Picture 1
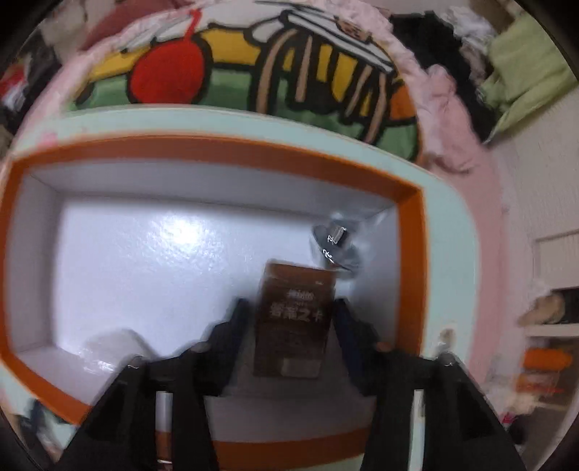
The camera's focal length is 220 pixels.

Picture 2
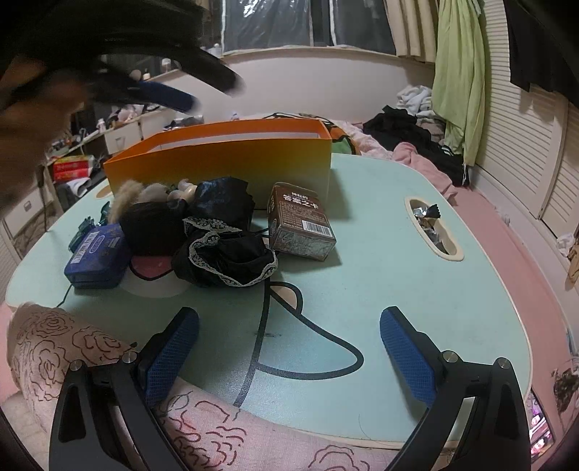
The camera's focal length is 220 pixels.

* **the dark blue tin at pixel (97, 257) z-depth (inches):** 4.9
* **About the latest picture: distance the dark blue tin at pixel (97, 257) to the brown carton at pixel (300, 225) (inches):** 6.2
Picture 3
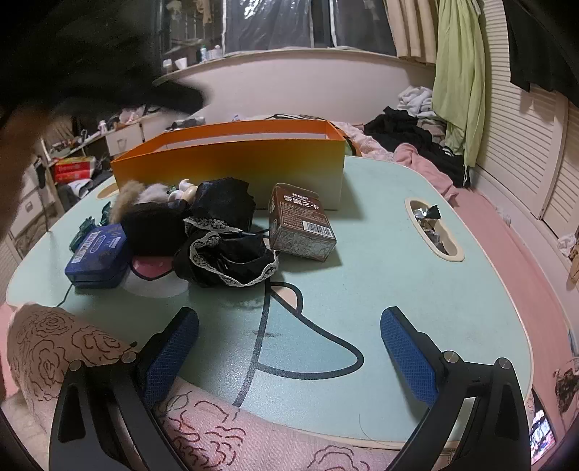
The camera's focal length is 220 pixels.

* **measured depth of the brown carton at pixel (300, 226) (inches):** 5.6
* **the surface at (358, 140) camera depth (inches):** 25.8
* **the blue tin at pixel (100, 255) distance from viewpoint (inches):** 5.0
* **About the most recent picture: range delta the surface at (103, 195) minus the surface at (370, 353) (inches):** 7.6
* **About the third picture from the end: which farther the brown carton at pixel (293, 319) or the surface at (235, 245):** surface at (235, 245)
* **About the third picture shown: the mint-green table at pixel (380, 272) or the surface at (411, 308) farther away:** mint-green table at pixel (380, 272)
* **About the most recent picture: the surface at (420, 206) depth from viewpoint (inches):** 8.7
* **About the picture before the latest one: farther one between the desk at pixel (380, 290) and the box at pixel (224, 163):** box
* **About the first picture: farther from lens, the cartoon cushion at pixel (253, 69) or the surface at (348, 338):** cartoon cushion at pixel (253, 69)
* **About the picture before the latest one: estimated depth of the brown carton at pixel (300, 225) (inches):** 5.6
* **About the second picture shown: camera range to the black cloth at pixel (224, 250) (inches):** 4.8
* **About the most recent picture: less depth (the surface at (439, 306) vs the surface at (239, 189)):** surface at (439, 306)
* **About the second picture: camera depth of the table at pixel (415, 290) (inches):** 5.1
